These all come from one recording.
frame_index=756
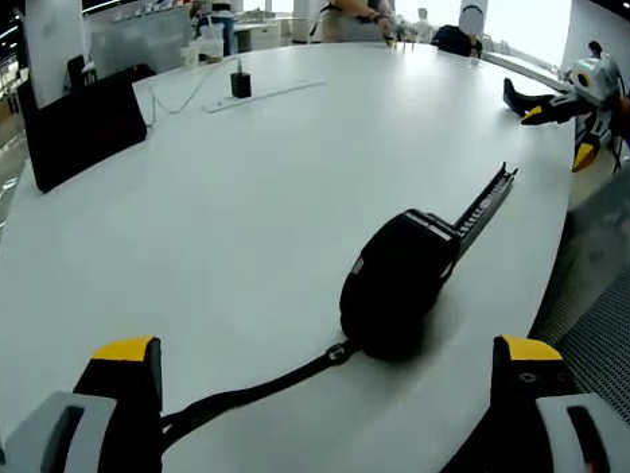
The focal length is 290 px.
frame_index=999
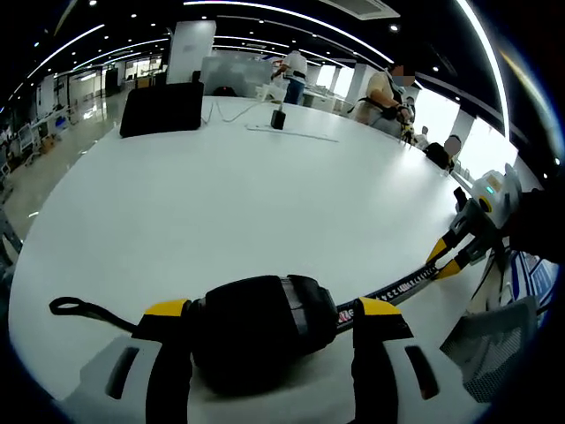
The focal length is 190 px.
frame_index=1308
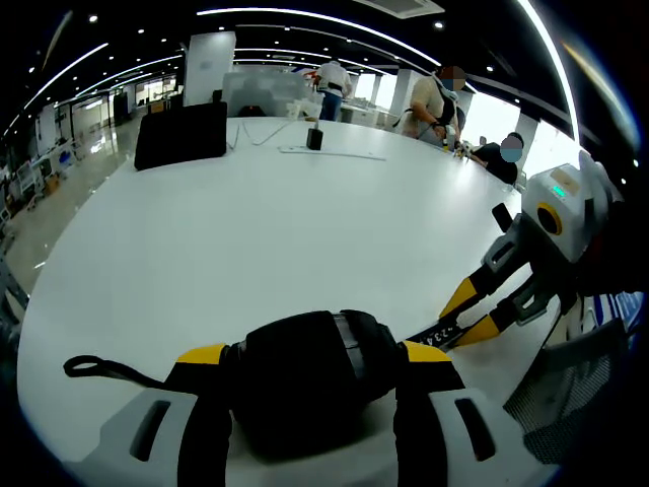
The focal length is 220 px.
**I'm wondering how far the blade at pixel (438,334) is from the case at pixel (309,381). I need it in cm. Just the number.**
15.5

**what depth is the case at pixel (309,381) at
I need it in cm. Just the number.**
6.5

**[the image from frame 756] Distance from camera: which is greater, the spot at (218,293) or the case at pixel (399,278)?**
spot at (218,293)

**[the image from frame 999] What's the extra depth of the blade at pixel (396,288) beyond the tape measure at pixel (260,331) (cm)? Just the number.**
11.9

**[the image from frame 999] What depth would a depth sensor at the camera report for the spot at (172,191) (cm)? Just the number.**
24.2

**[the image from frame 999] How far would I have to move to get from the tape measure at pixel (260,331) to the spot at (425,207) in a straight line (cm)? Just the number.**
55.5

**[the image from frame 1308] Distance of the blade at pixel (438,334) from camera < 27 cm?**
yes

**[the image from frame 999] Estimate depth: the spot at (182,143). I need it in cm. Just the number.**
35.9

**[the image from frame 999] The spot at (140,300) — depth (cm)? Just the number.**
12.6

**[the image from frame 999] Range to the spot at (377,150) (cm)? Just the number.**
68.6

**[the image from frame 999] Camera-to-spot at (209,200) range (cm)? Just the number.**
24.3

